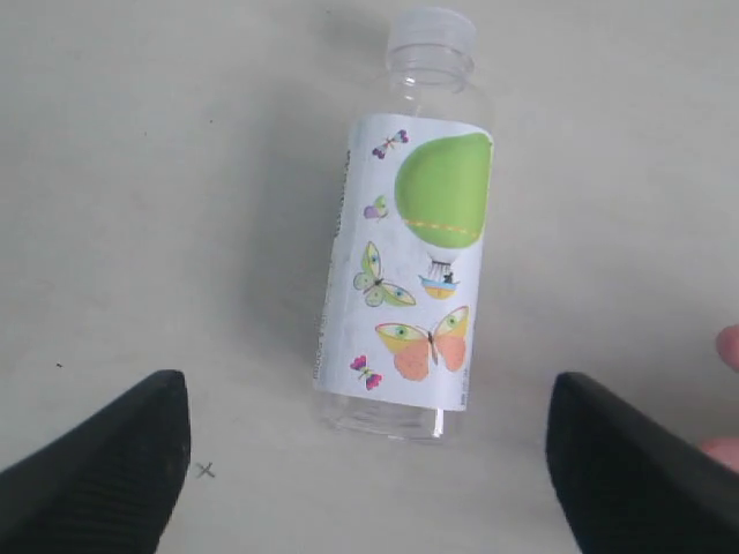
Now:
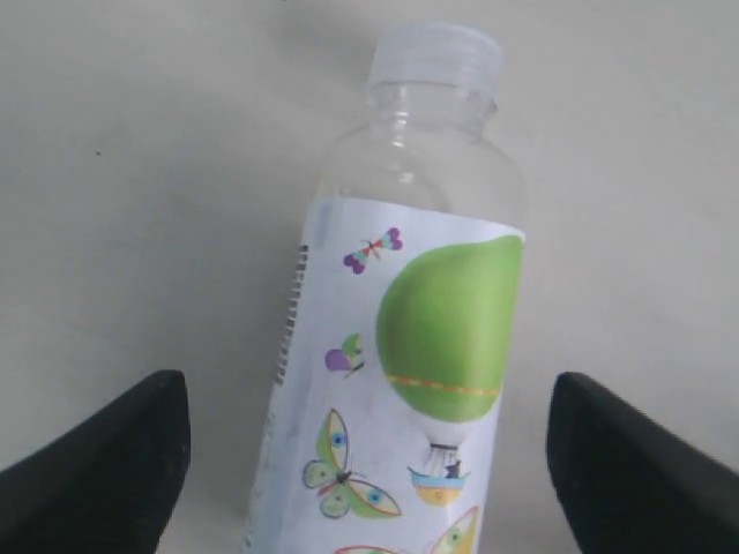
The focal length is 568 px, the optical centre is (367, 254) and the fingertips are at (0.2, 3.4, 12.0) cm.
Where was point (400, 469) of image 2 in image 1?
[413, 276]
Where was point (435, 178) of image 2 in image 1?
[430, 101]
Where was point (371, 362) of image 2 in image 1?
[392, 212]
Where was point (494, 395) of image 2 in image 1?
[475, 237]
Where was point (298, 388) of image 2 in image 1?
[348, 232]
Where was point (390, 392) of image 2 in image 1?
[405, 229]
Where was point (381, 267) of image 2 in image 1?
[395, 153]
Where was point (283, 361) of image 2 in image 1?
[338, 223]
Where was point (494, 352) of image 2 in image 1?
[473, 208]
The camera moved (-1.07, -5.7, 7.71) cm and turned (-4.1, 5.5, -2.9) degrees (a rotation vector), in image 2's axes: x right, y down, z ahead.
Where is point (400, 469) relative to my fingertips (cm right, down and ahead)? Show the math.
Match in image 1: (413, 276)
Lens distortion: small
Corrected for the turn = (413, 276) rotated by (4.1, -5.5, 2.9) degrees = (358, 236)
Disparity in y = 236 - 469 = -233 px
Pixels from centre = 236 - 254 = -18 px
Depth = (focal length · move down - pixels from centre · move ahead) / disparity = (568 · (-5.7) - (-18) · 7.71) / (-233) = (-3237.6 - (-138.78)) / (-233) = -3098.82 / (-233) = 13.3 cm
Right of the camera = (x - centre x) · depth / focal length = (400 - 367) · 13.3 / 568 = 0.8 cm
Down from the camera = (y - centre y) · depth / focal length = (469 - 254) · 13.3 / 568 = 5.0 cm
From the fingertips = (right, down, depth) - fingertips = (0.8, 5.0, 13.3) - (0.2, 3.4, 12.0) = (0.6, 1.6, 1.3) cm
Between the fingers? no
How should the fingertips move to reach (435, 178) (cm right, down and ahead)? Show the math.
Match in image 1: (430, 101)
Lens distortion: small
Corrected for the turn = (430, 101) rotated by (4.1, -5.5, 2.9) degrees = (385, 60)
Disparity in y = 60 - 178 = -118 px
Pixels from centre = 60 - 254 = -194 px
Depth = (focal length · move down - pixels from centre · move ahead) / disparity = (568 · (-5.7) - (-194) · 7.71) / (-118) = (-3237.6 - (-1495.74)) / (-118) = -1741.86 / (-118) = 14.8 cm
Right of the camera = (x - centre x) · depth / focal length = (435 - 367) · 14.8 / 568 = 1.8 cm
Down from the camera = (y - centre y) · depth / focal length = (178 - 254) · 14.8 / 568 = -2.0 cm
From the fingertips = (right, down, depth) - fingertips = (1.8, -2.0, 14.8) - (0.2, 3.4, 12.0) = (1.6, -5.4, 2.8) cm
Between the fingers? no
